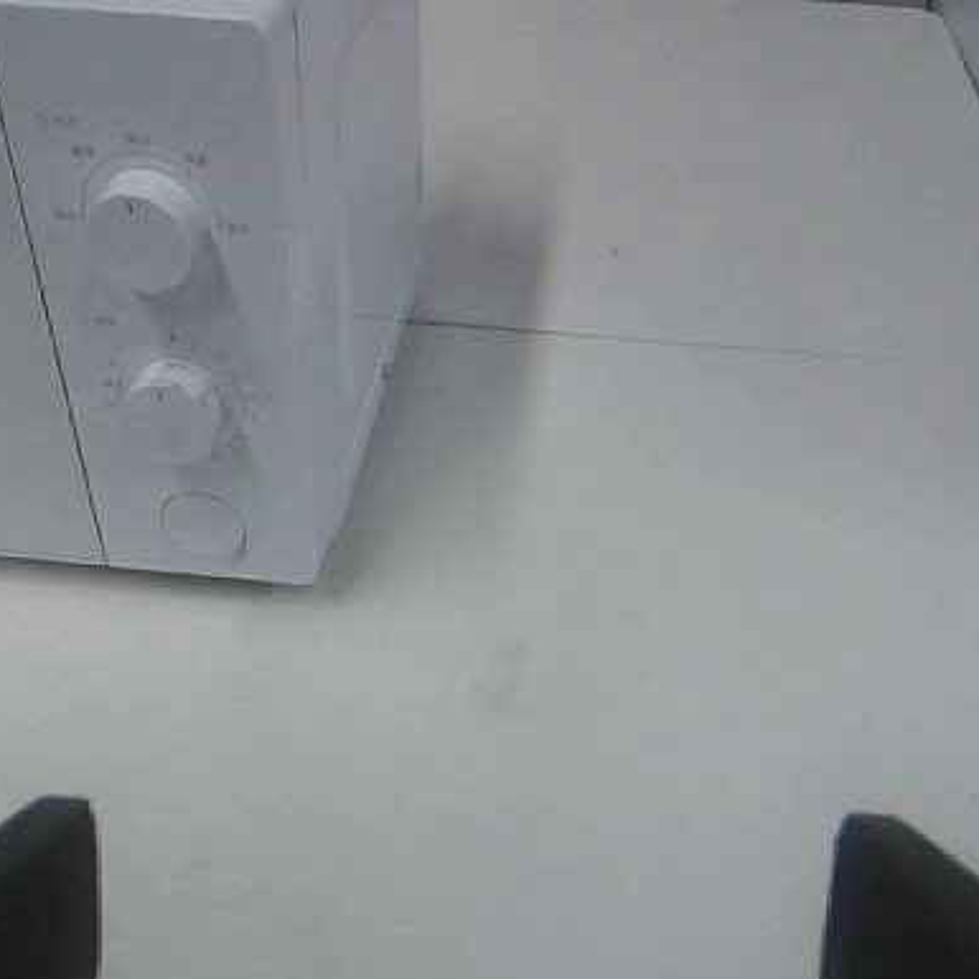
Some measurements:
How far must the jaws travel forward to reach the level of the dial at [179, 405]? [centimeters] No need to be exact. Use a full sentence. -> The approach depth from the fingertips to the dial at [179, 405] is about 36 cm.
